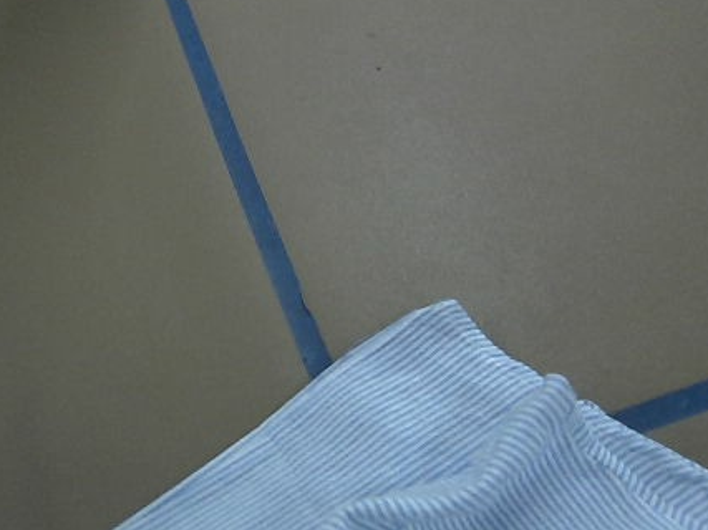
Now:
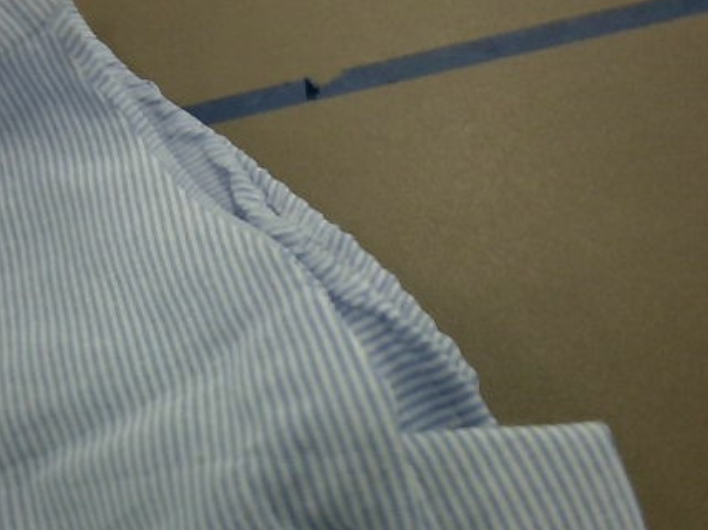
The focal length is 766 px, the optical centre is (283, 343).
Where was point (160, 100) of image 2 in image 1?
[617, 424]
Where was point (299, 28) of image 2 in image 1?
[690, 318]
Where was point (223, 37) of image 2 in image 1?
[618, 332]
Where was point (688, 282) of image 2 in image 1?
out of view
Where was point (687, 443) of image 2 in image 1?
out of view
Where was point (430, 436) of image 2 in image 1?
out of view
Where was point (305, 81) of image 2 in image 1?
out of view
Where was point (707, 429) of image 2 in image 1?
out of view
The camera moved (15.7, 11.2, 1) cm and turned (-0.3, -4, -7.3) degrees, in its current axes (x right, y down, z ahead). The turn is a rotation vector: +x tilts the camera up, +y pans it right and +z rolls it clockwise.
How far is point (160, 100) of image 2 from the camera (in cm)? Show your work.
In image 1: (617, 424)
Lens distortion: small
Corrected for the turn = (617, 424) rotated by (0.3, 4, 7.3) degrees = (669, 469)
Shift in x = 669 - 160 = 509 px
Pixels from centre = 669 - 283 = 386 px
Depth = (focal length × move right - pixels from centre × move ahead) / shift = (766 × 15.7 - 386 × 1) / 509 = (12026.2 - 386) / 509 = 11640.2 / 509 = 22.9 cm
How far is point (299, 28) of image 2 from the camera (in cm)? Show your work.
In image 1: (690, 318)
Lens distortion: small
Corrected for the turn = (690, 318) rotated by (0.3, 4, 7.3) degrees = (761, 370)
Shift in x = 761 - 299 = 462 px
Pixels from centre = 761 - 283 = 478 px
Depth = (focal length × move right - pixels from centre × move ahead) / shift = (766 × 15.7 - 478 × 1) / 462 = (12026.2 - 478) / 462 = 11548.2 / 462 = 25.0 cm
